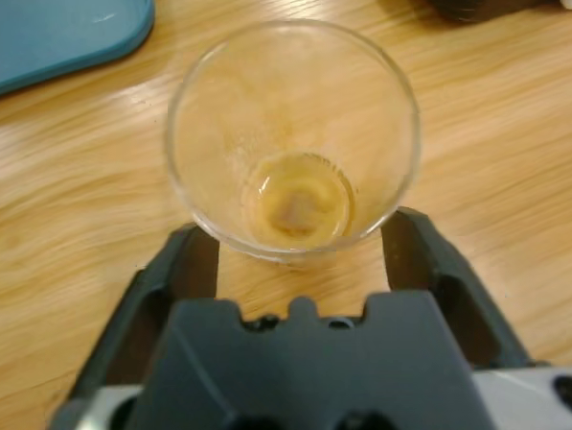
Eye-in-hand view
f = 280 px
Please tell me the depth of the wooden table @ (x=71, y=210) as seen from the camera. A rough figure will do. Maybe 0.17 meters.
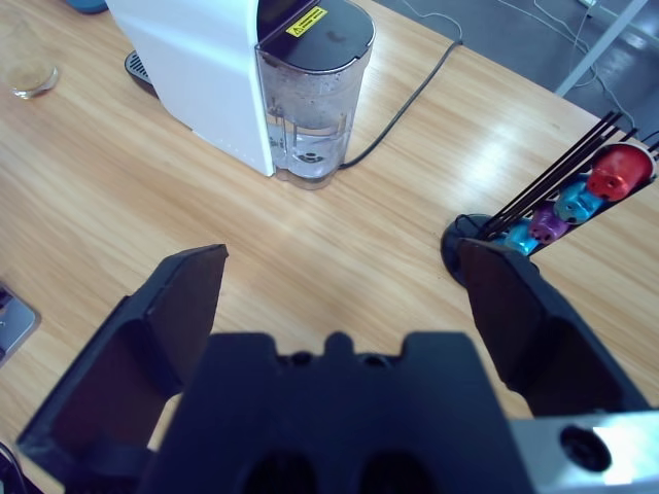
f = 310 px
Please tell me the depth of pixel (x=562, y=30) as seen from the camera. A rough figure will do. Maybe 1.98 meters.
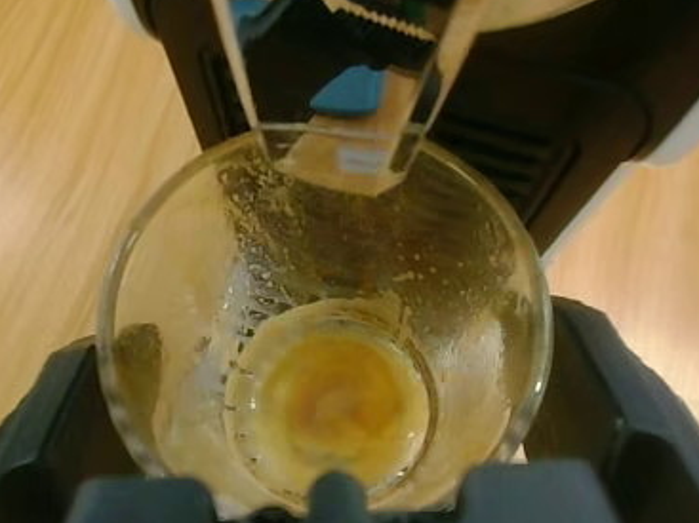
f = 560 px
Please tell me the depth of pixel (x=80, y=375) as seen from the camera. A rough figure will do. Maybe 0.09 meters.
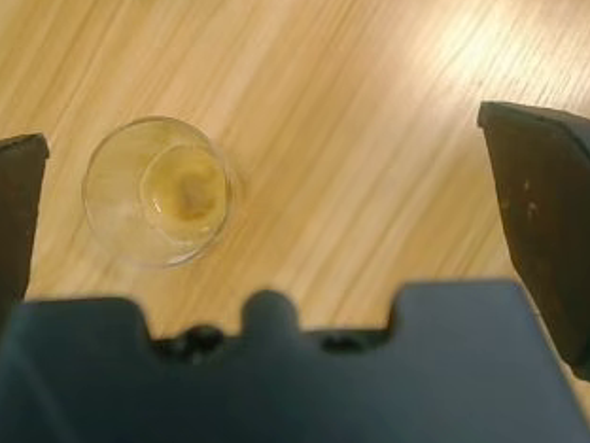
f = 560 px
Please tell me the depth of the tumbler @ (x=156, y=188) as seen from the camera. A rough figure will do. Maybe 0.34 meters.
